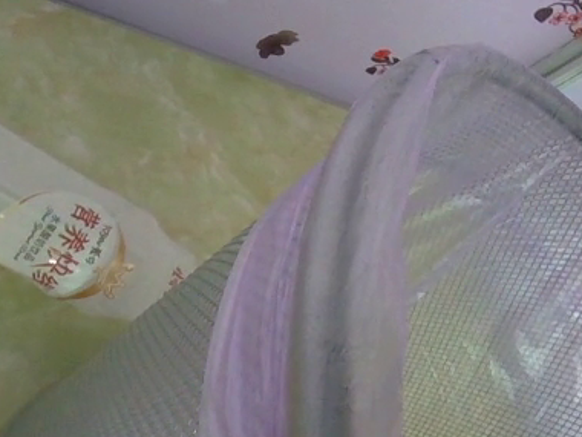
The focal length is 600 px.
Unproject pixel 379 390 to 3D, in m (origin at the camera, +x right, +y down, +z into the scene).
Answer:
(0.014, 0.026, 0.091)

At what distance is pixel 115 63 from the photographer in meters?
0.463

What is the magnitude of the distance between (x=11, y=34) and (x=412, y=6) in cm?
34.4

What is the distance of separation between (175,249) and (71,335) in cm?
7.8

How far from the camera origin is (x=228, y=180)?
49.1cm

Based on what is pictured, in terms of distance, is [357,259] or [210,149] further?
[210,149]

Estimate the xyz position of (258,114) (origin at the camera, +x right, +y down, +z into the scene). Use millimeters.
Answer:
(-29, -92, 551)

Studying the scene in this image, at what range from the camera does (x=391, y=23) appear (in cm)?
58.4

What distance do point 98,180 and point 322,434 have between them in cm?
35.2

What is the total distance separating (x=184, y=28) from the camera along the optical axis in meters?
0.531

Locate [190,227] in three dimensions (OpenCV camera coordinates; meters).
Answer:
(-0.073, 0.007, 0.445)

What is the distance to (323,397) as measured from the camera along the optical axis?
88 millimetres

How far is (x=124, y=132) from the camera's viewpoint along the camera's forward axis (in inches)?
17.35

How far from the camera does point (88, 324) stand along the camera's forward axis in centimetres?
36.0

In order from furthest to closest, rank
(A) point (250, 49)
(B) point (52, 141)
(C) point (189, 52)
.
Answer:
(A) point (250, 49)
(C) point (189, 52)
(B) point (52, 141)

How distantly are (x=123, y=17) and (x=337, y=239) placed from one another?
17.92 inches

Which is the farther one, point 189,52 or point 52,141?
point 189,52

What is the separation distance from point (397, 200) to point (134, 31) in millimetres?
433

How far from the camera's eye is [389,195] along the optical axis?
0.108m

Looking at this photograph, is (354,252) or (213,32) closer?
(354,252)

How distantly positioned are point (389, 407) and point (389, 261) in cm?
2.4

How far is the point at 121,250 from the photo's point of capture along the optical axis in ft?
1.046

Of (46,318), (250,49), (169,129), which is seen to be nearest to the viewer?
(46,318)
